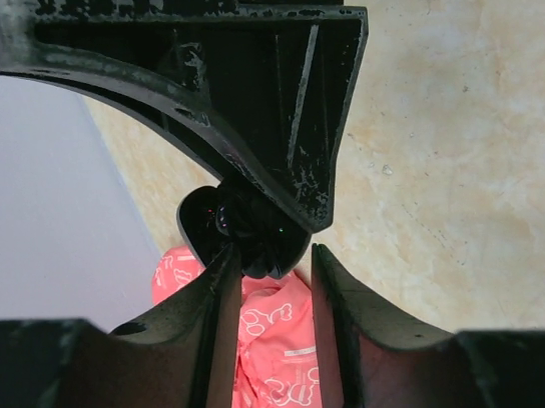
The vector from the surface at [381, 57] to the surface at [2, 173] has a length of 602 mm.
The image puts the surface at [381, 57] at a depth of 288 mm.
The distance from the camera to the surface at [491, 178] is 270 mm.
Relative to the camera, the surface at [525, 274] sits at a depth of 282 mm.
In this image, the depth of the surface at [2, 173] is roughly 611 mm.
